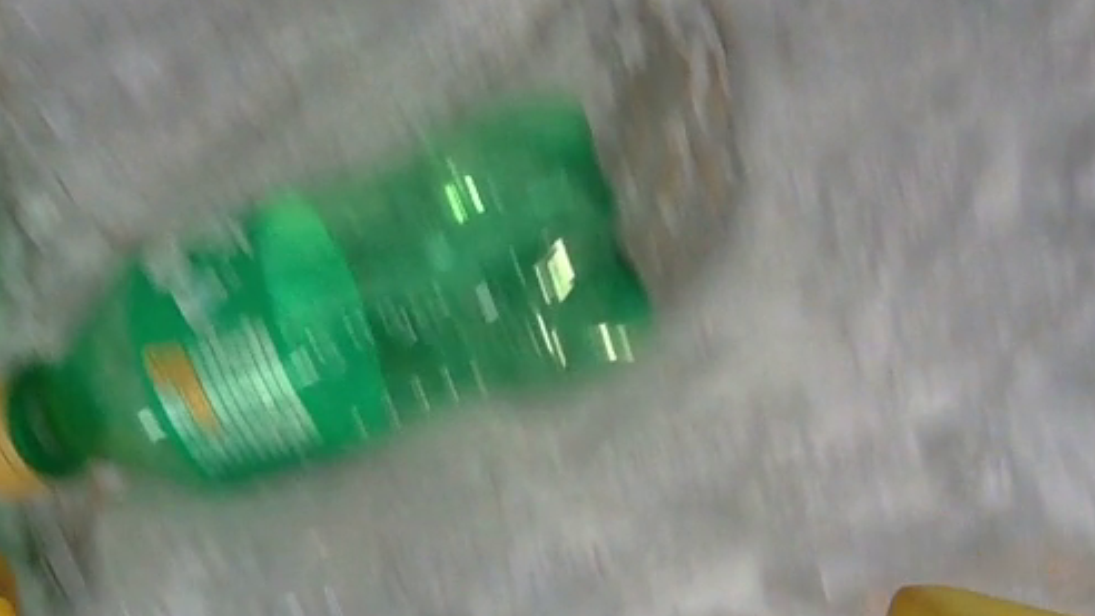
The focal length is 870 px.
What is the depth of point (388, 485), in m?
0.22
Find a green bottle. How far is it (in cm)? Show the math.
Pixel: (361, 305)
Endpoints: (249, 207), (329, 455)
Span in the image = √((329 − 249)² + (455 − 207)²) = 261 px
Physical span ≈ 5.3 cm
Depth = focal length × physical span / span in the image = 870 × 5.3 / 261 = 17.7 cm
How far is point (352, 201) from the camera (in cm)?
17.1
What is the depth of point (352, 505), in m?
0.22
